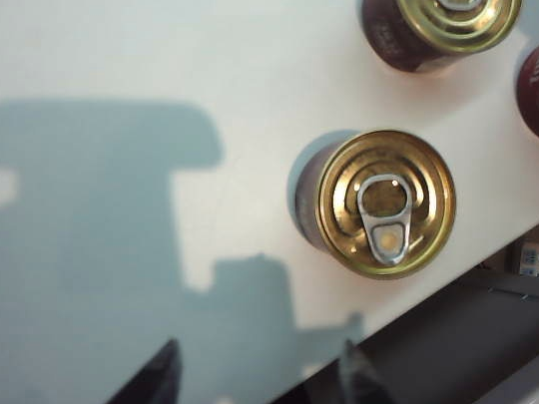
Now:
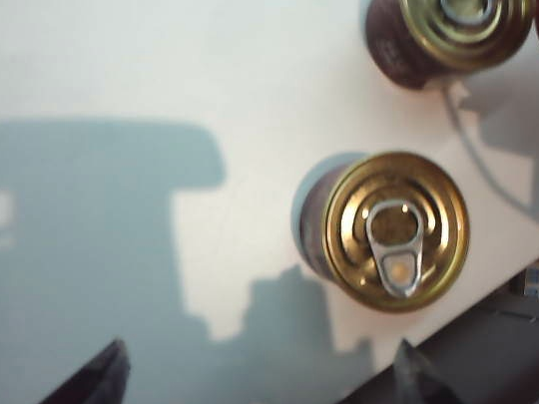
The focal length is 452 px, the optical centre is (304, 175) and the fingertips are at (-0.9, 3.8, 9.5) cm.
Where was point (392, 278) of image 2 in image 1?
[381, 247]
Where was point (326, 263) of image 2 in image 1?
[319, 233]
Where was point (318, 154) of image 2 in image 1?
[315, 131]
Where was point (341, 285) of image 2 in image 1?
[333, 253]
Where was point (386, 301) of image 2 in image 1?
[376, 268]
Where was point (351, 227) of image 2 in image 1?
[343, 200]
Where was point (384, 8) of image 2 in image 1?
out of view
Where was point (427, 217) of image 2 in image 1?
[416, 191]
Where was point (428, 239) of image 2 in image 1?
[416, 212]
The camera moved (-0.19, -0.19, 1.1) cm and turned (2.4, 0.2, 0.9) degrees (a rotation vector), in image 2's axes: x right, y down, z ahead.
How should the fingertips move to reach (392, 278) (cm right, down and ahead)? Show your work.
Match in image 1: (381, 247)
Lens distortion: small
With the camera's turn undone = (381, 247) rotated by (-2.4, -0.2, -0.9) degrees = (381, 265)
Shift in y = 265 − 278 = -13 px
Pixels from centre = 265 − 175 = 90 px
Depth = (focal length × move down − pixels from centre × move ahead) / shift = (452 × (-0.19) − 90 × 1.1) / (-13) = (-85.88 − 99) / (-13) = -184.88 / (-13) = 14.2 cm
Right of the camera = (x − centre x) × depth / focal length = (392 − 304) × 14.2 / 452 = 2.8 cm
Down from the camera = (y − centre y) × depth / focal length = (278 − 175) × 14.2 / 452 = 3.2 cm
Offset = (right, down, depth) − fingertips = (2.8, 3.2, 14.2) − (-0.9, 3.8, 9.5) = (3.7, -0.6, 4.7) cm
Would the fingertips close on that exact spot? no
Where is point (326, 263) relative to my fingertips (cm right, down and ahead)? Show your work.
Match in image 1: (319, 233)
Lens distortion: small
With the camera's turn undone = (319, 233) rotated by (-2.4, -0.2, -0.9) degrees = (319, 252)
Shift in y = 252 − 263 = -11 px
Pixels from centre = 252 − 175 = 77 px
Depth = (focal length × move down − pixels from centre × move ahead) / shift = (452 × (-0.19) − 77 × 1.1) / (-11) = (-85.88 − 84.7) / (-11) = -170.58 / (-11) = 15.5 cm
Right of the camera = (x − centre x) × depth / focal length = (326 − 304) × 15.5 / 452 = 0.8 cm
Down from the camera = (y − centre y) × depth / focal length = (263 − 175) × 15.5 / 452 = 3.0 cm
Offset = (right, down, depth) − fingertips = (0.8, 3.0, 15.5) − (-0.9, 3.8, 9.5) = (1.7, -0.8, 6.0) cm
Would the fingertips close on that exact spot? no
